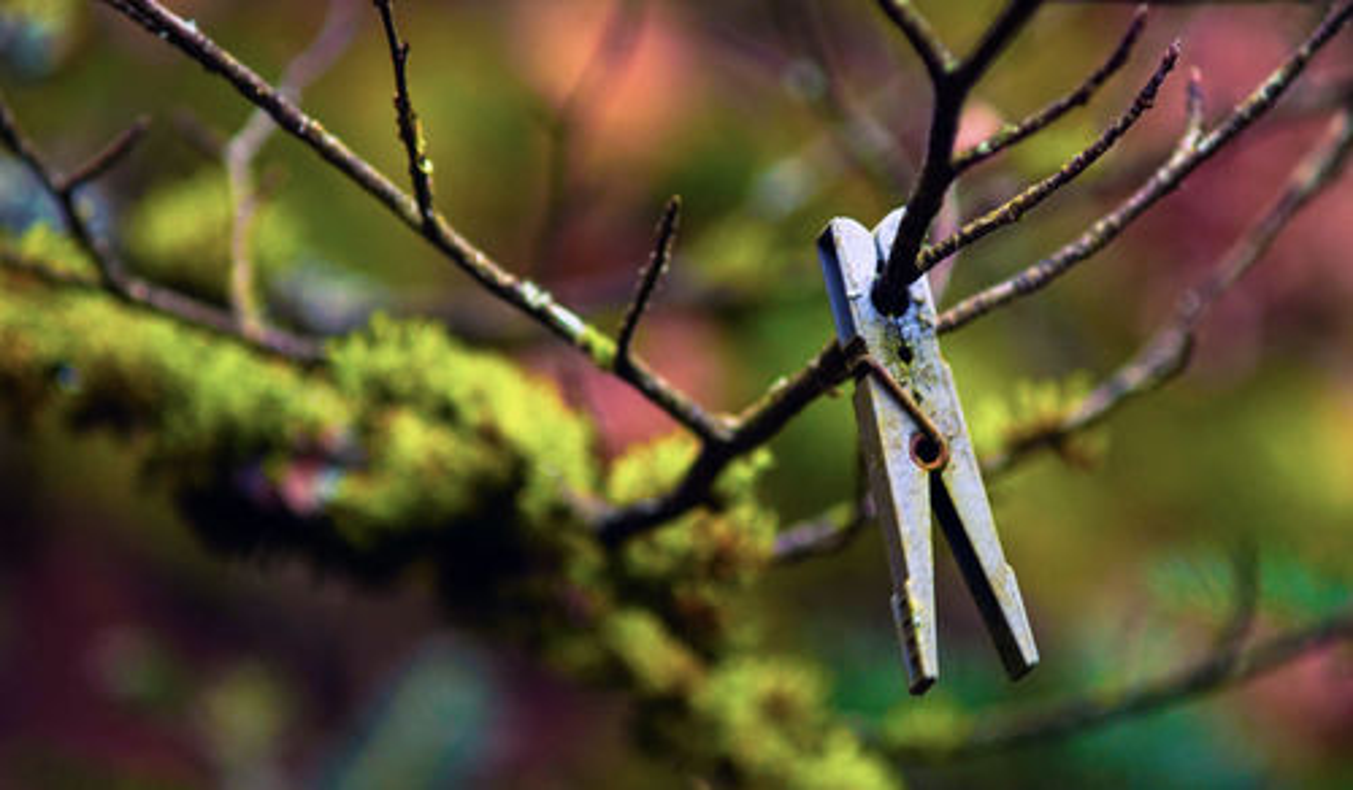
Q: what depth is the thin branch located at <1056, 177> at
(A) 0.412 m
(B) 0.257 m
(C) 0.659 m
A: B
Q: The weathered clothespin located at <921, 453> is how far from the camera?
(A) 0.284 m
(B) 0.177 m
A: A
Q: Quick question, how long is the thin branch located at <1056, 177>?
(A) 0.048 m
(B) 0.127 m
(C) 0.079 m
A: A
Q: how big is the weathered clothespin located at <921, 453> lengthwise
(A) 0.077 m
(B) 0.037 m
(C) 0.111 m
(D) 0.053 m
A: A
